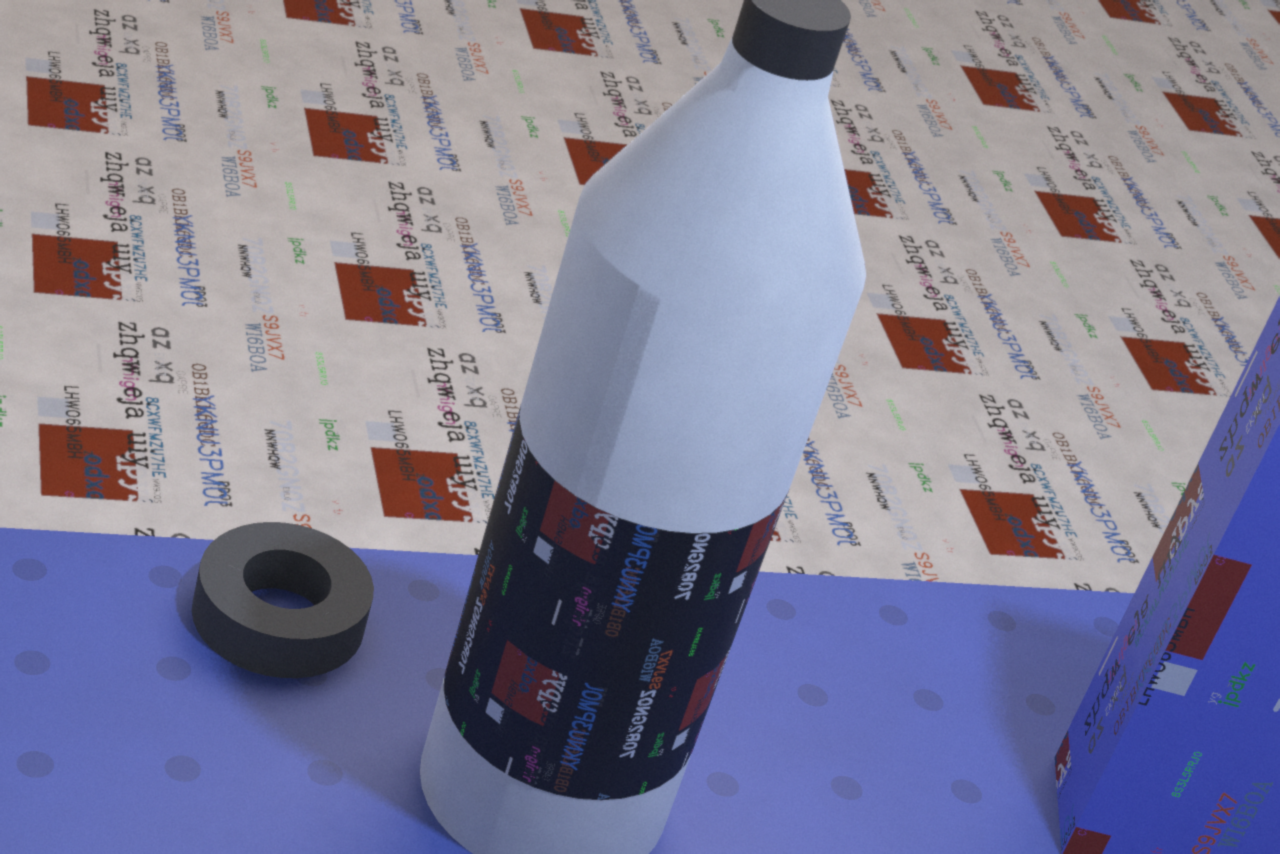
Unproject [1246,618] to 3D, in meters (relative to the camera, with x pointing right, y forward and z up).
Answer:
(0.204, 0.840, -0.064)

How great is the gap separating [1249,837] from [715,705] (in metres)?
0.198

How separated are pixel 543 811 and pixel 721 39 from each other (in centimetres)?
266.4

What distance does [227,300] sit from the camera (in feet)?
8.595

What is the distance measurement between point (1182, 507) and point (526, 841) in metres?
0.256

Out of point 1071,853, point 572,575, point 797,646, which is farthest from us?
point 797,646

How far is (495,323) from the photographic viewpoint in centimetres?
271.2

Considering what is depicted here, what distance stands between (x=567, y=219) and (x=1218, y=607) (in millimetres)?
2124

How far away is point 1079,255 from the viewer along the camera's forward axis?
3167 millimetres

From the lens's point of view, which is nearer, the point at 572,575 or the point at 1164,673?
the point at 572,575

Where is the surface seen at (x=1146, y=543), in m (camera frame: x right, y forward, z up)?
(0.546, 2.693, -0.126)

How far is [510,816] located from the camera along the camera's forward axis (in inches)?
32.33

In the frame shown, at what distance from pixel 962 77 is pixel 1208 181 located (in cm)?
36.8

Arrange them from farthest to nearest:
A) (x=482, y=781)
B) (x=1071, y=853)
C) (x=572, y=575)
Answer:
(x=1071, y=853), (x=482, y=781), (x=572, y=575)

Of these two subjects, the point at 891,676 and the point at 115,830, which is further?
the point at 891,676

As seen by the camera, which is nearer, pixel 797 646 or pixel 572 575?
pixel 572 575

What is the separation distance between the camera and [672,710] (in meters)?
0.800

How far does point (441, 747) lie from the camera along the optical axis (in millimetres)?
836

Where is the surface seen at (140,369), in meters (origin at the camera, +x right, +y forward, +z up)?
(-0.498, 2.488, 0.057)

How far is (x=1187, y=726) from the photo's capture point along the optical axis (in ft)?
2.852

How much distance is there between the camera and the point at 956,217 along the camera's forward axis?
3.165 m

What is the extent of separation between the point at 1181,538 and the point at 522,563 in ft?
0.793

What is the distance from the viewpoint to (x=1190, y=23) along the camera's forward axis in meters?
3.846
